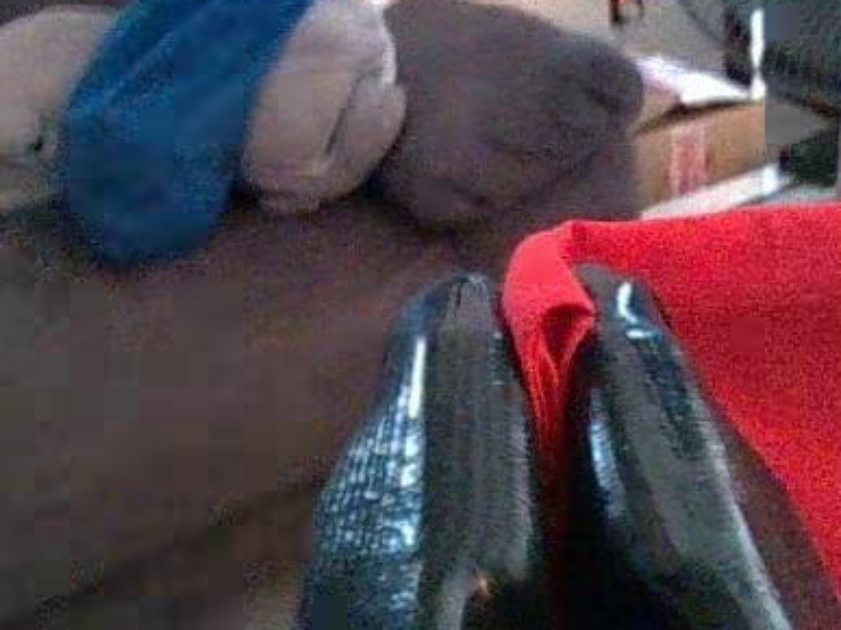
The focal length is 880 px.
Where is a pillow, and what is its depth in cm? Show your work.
Position in the image: (518, 96)
Edge pixels: (406, 107), (632, 119)
Span in the image = √((632 - 406)² + (119 - 107)²) = 226 px
Real span ≈ 21.0 cm
Depth = focal length × real span / span in the image = 880 × 21.0 / 226 = 81.8 cm
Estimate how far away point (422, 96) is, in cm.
82.8
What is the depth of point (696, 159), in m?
0.968
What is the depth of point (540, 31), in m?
0.844
